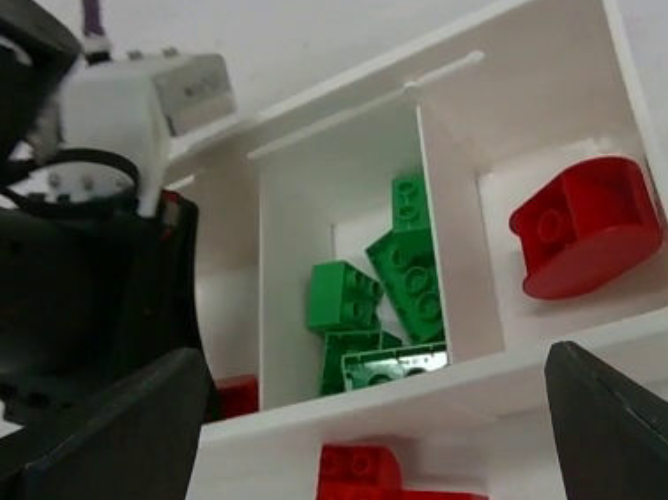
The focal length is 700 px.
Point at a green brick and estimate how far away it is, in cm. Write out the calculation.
Location: (343, 292)
Opposite edges: (308, 297), (379, 297)
Size in the image = 379 - 308 = 71 px
Actual size ~ 3.6 cm
Distance from the camera = focal length * actual size / size in the image = 700 * 3.6 / 71 = 35.5 cm
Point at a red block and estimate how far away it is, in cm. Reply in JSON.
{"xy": [585, 228], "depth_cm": 26.3}
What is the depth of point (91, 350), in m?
0.26
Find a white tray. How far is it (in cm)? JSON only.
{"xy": [523, 89], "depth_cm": 30.3}
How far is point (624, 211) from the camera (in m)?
0.26
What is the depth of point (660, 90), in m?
0.33
